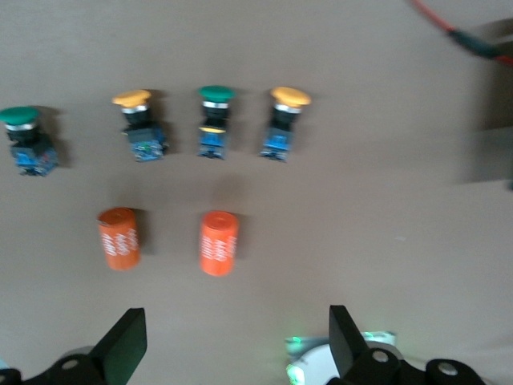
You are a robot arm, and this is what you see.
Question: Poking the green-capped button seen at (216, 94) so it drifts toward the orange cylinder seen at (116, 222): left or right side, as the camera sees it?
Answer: right

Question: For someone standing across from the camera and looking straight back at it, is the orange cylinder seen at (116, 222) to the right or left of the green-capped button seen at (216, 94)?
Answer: right

